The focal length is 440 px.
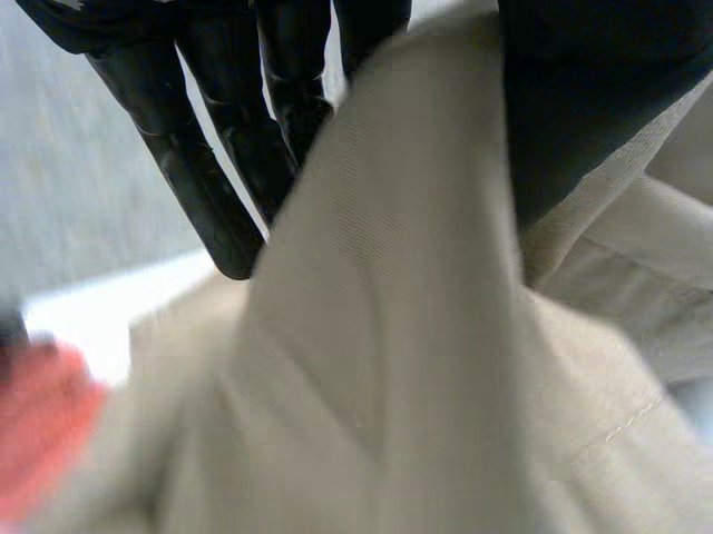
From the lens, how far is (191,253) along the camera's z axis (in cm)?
63.8

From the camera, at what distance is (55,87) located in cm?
52.2

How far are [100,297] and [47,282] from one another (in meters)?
0.11

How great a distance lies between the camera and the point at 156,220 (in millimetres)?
608

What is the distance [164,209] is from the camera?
60.8 centimetres

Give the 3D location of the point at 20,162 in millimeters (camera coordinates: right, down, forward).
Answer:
(-411, -132, 528)

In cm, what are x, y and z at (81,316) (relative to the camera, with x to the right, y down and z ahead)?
(-30.2, 5.0, 47.5)

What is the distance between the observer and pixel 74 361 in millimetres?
293

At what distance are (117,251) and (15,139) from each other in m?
0.17

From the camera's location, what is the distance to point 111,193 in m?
0.58

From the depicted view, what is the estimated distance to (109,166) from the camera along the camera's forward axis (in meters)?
0.57

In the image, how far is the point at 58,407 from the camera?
26.3 cm

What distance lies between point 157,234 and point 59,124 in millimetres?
174

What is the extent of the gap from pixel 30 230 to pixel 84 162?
0.359 feet
